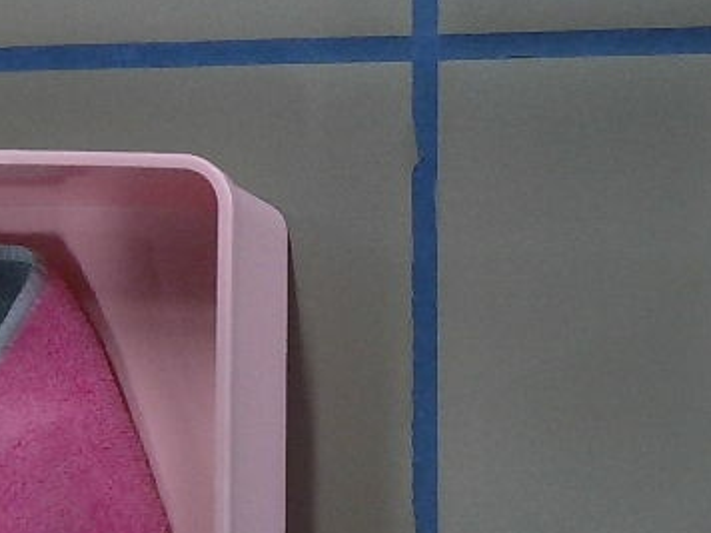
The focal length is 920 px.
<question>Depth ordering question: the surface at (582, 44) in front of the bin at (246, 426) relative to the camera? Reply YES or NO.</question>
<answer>NO</answer>
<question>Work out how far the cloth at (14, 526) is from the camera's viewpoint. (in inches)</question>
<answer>14.0 inches</answer>
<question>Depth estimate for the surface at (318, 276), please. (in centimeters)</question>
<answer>36.7 centimeters</answer>
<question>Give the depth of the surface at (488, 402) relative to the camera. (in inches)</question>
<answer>14.1 inches</answer>
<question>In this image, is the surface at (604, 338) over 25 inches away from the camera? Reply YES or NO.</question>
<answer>NO</answer>
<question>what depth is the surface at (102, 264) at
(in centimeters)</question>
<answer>38.1 centimeters</answer>
